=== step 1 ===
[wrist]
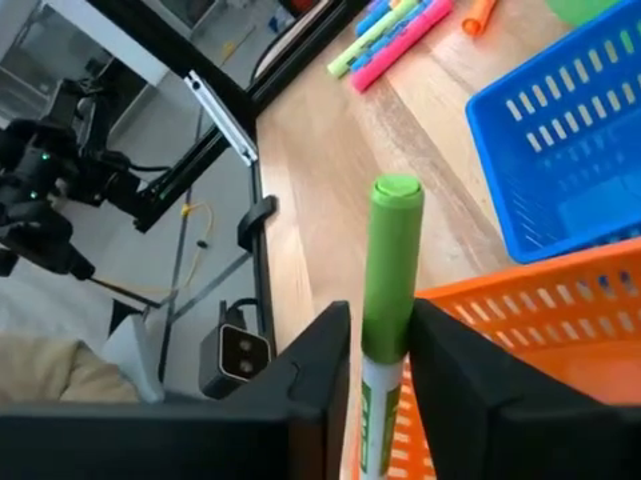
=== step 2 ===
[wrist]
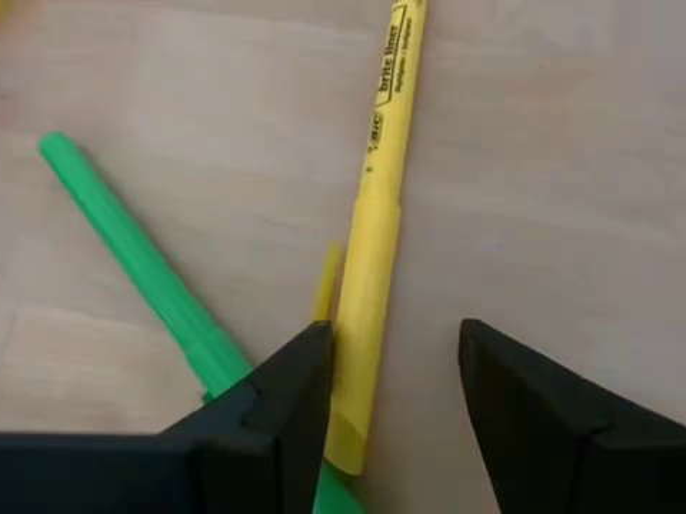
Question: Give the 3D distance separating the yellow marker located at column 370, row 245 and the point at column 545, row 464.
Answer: 6.0 cm

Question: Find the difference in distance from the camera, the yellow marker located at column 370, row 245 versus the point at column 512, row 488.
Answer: 3.3 cm

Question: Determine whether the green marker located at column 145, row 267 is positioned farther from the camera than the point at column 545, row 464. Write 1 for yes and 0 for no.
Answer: 1

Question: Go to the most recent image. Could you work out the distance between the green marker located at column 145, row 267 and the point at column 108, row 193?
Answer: 2.6 cm

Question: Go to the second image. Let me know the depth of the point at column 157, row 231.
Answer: 12.8 cm

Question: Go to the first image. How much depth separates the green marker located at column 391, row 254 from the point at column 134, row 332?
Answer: 64.2 cm

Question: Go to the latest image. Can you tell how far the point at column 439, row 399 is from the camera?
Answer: 11.5 cm

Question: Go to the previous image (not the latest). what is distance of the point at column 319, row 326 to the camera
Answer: 8.7 cm

